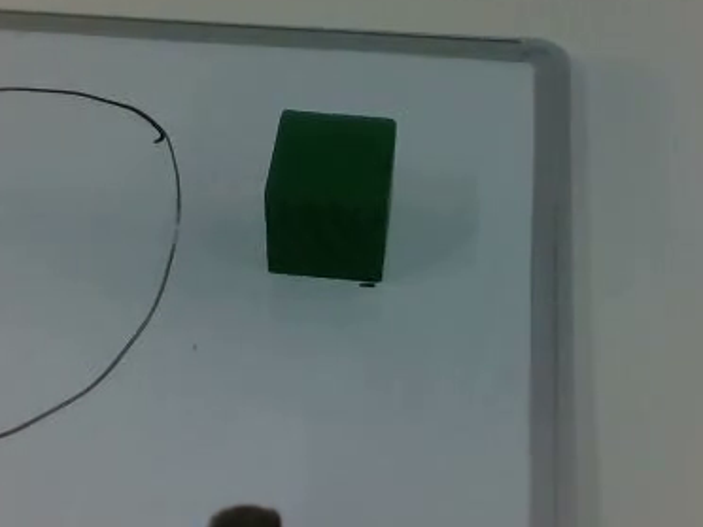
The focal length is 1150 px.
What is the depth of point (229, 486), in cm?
42.1
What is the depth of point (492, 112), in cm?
55.4
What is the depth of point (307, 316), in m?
0.47
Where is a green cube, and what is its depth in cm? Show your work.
Position in the image: (333, 195)
Edge pixels: (321, 276), (335, 114)
Span in pixels = sqrt((335 - 321)**2 + (276 - 114)**2) = 163 px
True span ~ 6.7 cm
Distance = focal length * true span / span in pixels = 1150 * 6.7 / 163 = 47.3 cm
